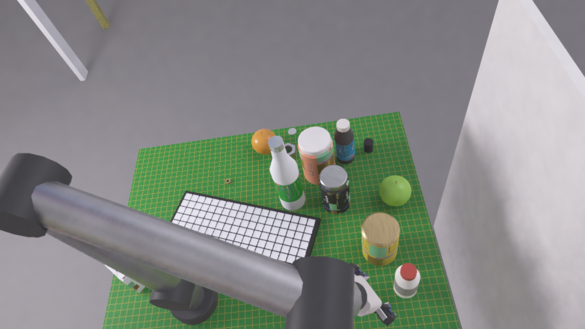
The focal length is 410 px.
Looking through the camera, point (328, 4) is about 271 centimetres away.
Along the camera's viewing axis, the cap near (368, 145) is 101 centimetres out.
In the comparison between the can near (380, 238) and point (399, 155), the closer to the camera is the can near (380, 238).
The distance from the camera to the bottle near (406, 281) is 76 centimetres.
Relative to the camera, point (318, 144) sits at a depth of 90 centimetres.
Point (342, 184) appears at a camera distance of 86 centimetres.
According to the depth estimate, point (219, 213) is 98 centimetres from the camera.
